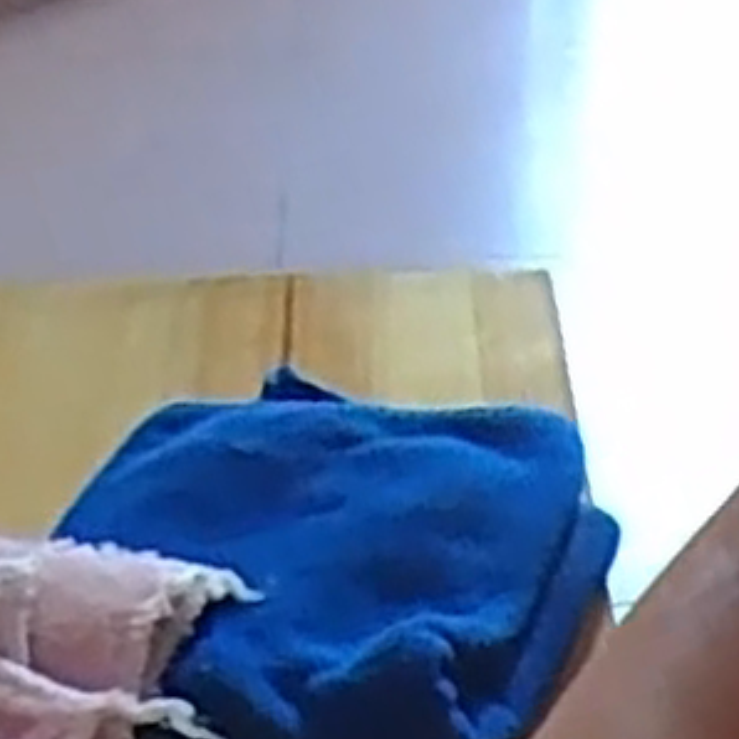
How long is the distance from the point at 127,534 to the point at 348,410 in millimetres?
74

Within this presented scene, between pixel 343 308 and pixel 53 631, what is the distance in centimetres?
20.0

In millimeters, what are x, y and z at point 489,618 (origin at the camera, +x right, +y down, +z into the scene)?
(27, 57, 386)

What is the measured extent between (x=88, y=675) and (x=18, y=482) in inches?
6.37

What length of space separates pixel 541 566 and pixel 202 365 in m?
0.16

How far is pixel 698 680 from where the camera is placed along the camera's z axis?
0.28 metres

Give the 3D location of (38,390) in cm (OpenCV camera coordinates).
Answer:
(-9.8, 0.6, 51.6)

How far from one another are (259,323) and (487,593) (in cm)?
16.4

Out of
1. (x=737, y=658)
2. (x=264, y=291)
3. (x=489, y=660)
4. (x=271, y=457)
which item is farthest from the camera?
(x=264, y=291)

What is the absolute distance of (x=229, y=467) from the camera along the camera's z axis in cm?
44.1

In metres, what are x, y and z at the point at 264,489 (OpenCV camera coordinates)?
(-0.026, 0.030, 0.434)

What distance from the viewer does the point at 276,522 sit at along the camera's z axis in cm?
42.1

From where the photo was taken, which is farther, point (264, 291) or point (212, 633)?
point (264, 291)

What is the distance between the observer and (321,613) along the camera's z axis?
1.290 ft

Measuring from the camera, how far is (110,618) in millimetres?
370

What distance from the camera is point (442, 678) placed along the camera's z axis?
0.36 metres

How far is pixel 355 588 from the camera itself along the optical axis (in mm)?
400

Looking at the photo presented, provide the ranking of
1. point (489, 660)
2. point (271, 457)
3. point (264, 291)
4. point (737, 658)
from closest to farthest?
point (737, 658) < point (489, 660) < point (271, 457) < point (264, 291)

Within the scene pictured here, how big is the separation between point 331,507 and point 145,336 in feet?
0.42

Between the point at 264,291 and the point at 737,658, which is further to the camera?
the point at 264,291

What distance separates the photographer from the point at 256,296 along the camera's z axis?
53.9cm

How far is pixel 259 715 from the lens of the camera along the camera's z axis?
368mm
